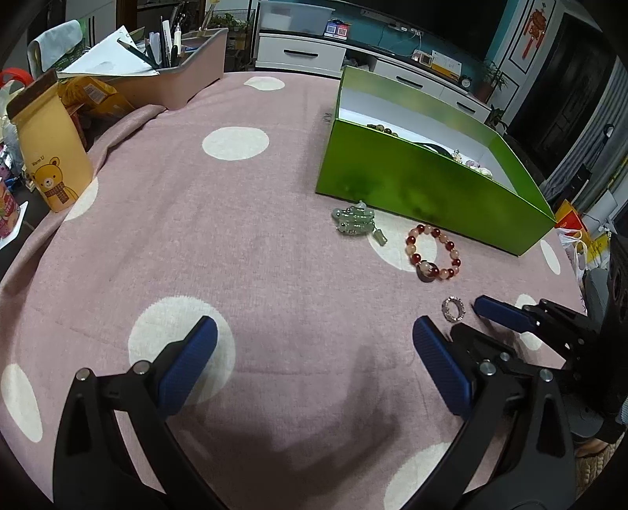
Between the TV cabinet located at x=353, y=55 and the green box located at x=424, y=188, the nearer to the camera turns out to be the green box.
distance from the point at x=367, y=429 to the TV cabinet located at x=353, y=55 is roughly 196.7 centimeters
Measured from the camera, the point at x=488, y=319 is 17.0 centimeters away.
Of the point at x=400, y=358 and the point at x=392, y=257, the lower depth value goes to the point at x=400, y=358.
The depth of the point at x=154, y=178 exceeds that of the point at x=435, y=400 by 5.6 centimeters.
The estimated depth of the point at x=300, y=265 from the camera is 16.6 centimeters.
